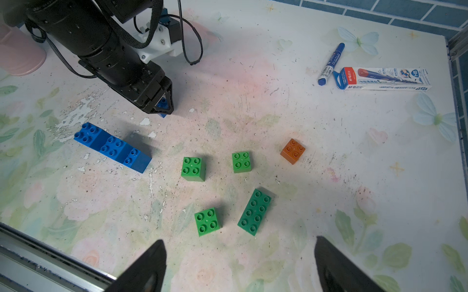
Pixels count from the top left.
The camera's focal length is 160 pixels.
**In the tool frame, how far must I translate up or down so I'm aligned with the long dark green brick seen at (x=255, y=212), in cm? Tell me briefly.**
Shift 11.5 cm down.

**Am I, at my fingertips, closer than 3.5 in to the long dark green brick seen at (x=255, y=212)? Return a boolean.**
false

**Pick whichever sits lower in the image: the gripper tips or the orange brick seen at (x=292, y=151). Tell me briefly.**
In the image, the gripper tips appear lower than the orange brick seen at (x=292, y=151).

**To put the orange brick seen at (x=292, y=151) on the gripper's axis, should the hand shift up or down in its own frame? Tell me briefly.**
It's down.

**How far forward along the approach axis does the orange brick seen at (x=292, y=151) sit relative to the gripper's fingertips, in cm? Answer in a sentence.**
The orange brick seen at (x=292, y=151) lies ahead of the gripper tips, along the gripper axis, by 20.6 cm.

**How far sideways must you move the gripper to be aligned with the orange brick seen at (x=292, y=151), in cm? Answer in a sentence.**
I need to move sideways to line up with the orange brick seen at (x=292, y=151), and the move is 10.1 cm right.

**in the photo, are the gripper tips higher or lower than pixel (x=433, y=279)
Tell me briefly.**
In the photo, the gripper tips appear higher than pixel (x=433, y=279).

